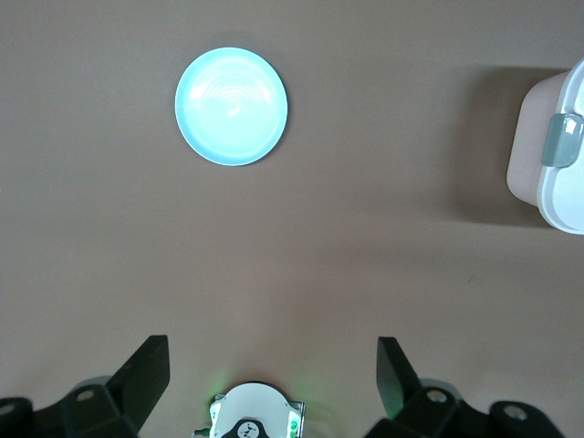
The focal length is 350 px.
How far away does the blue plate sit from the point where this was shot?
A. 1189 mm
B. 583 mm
B. 583 mm
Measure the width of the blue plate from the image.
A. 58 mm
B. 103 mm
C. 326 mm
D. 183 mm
D. 183 mm
